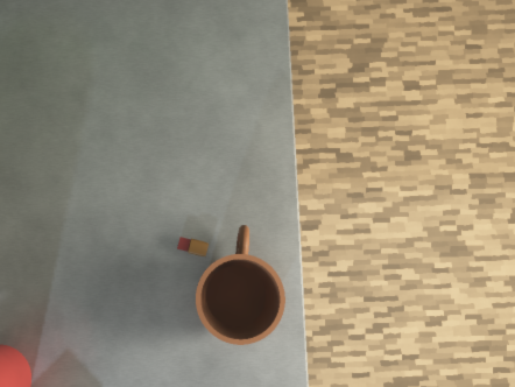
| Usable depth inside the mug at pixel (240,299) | 7.5 centimetres |
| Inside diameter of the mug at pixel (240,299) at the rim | 7.6 centimetres |
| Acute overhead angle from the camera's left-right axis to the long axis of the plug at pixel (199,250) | 14° |
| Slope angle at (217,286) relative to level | 1° |
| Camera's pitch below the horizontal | 82° |
